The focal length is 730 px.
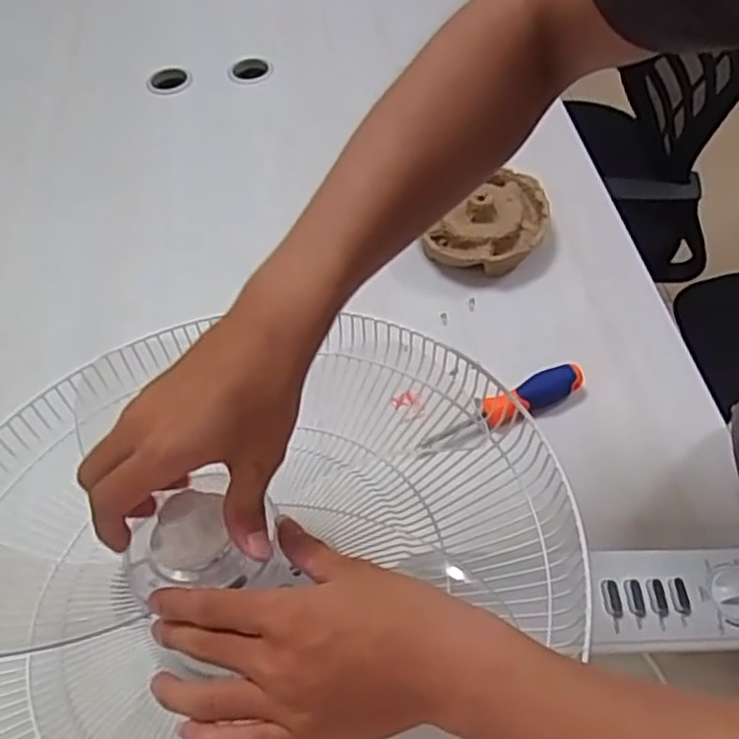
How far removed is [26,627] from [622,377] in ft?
1.90

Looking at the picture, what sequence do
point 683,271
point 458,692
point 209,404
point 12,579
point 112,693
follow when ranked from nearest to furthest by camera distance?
1. point 458,692
2. point 209,404
3. point 112,693
4. point 12,579
5. point 683,271

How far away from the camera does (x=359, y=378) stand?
0.59 m

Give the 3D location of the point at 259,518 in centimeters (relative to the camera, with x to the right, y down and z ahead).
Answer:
(-5.8, 8.0, 39.4)

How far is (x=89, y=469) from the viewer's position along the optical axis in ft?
1.29

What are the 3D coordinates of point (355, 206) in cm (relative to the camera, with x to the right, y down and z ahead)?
(-0.7, -8.6, 39.0)

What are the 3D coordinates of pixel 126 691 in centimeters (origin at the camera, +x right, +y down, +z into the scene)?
(-14.6, 19.5, 44.9)

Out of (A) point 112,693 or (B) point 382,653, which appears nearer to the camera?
(B) point 382,653

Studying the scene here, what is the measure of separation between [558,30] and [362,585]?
30.5cm

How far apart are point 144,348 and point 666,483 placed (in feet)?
1.60

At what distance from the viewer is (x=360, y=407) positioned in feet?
1.91

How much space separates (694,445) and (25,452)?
0.59 meters

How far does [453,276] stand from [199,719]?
57.3 centimetres

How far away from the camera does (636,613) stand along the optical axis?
525mm

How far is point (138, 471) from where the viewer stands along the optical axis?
365 mm

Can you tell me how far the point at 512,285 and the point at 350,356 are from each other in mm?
315

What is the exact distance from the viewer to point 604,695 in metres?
0.33

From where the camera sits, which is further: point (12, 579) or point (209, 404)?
point (12, 579)

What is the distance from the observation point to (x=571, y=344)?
0.79 metres

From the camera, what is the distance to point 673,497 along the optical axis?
674 millimetres

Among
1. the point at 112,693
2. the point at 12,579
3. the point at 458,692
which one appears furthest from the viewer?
the point at 12,579

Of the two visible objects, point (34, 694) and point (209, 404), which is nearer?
point (209, 404)

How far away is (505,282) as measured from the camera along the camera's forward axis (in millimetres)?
833
